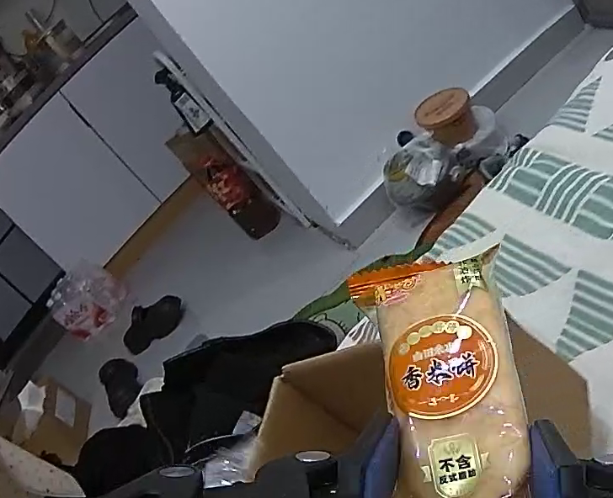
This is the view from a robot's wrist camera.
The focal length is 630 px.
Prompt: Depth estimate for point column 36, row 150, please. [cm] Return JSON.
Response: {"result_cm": 225.9}

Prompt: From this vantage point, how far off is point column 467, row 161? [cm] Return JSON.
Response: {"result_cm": 132.5}

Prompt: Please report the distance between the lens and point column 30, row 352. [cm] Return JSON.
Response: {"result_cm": 270.6}

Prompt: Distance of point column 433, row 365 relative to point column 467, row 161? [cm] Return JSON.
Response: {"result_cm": 124.9}

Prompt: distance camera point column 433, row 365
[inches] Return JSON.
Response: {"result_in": 5.4}

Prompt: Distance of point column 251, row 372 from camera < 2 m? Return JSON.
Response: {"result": true}

